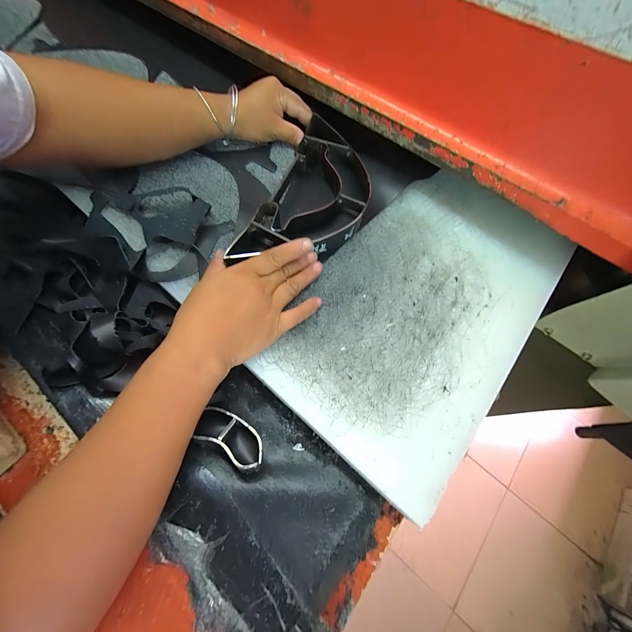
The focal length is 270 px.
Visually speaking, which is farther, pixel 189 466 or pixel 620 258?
pixel 620 258

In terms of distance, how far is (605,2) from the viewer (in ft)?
0.66

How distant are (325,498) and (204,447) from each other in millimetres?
125

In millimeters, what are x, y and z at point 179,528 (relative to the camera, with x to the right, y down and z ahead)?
(-115, 179, 226)

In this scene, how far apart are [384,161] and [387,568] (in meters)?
1.35

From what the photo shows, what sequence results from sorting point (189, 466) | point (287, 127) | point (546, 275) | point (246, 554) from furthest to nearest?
1. point (287, 127)
2. point (546, 275)
3. point (189, 466)
4. point (246, 554)

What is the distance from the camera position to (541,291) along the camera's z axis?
1.074 feet

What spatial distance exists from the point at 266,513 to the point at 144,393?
149 mm

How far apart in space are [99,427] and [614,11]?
49.2 cm

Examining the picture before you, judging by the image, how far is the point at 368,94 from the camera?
1.118ft

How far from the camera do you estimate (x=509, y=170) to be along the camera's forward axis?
0.980 feet

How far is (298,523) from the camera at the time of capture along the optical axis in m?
0.24

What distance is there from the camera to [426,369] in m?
0.28

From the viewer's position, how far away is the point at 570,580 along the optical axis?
101.2 centimetres

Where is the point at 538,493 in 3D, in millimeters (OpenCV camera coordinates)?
(961, 768, 1161)

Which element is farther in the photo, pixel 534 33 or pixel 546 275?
pixel 546 275

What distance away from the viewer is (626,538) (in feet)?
3.38

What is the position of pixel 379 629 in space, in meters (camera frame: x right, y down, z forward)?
(0.226, 1.111, 0.950)

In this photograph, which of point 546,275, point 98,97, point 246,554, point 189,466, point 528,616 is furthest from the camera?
point 528,616

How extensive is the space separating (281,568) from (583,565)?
5.025 ft

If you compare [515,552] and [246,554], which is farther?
[515,552]

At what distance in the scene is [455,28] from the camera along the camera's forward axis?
0.967ft

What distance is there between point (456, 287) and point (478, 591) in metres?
1.32
